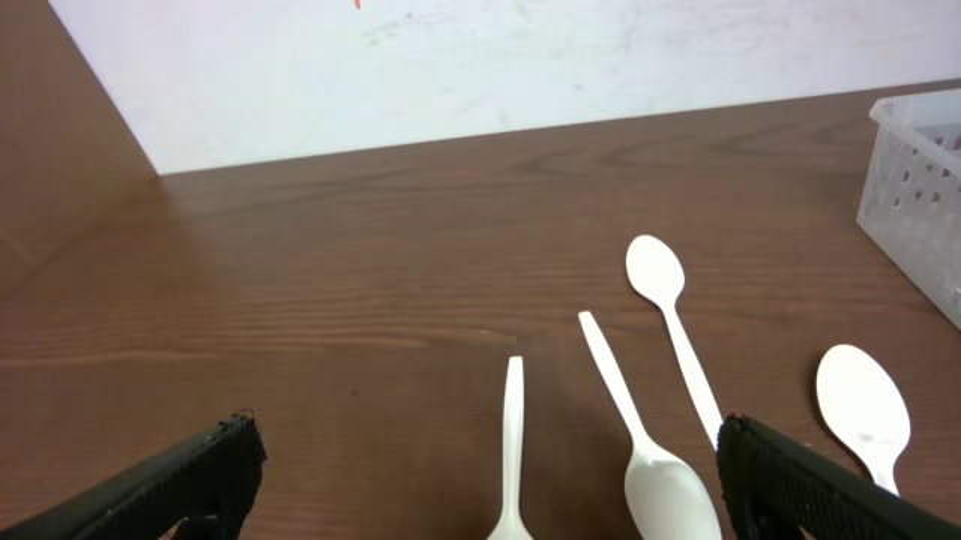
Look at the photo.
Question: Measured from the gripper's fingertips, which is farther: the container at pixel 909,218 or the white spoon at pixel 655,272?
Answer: the container

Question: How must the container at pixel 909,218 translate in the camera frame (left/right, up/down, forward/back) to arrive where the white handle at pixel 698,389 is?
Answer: left by 5.7 inches, then down by 3.9 inches, then back by 1.1 inches

